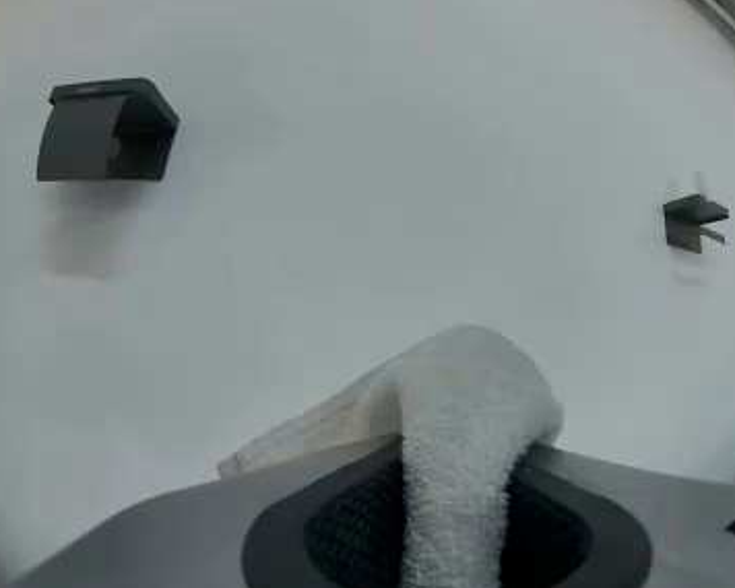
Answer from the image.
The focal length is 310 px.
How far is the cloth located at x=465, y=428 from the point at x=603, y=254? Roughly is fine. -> It's about 62 cm.
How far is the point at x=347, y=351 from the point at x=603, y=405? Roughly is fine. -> It's about 49 cm.
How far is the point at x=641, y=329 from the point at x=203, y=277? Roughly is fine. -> It's about 81 cm.
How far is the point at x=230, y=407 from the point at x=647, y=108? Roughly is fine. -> It's about 116 cm.
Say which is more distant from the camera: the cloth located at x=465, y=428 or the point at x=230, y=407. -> The point at x=230, y=407 is the more distant one.
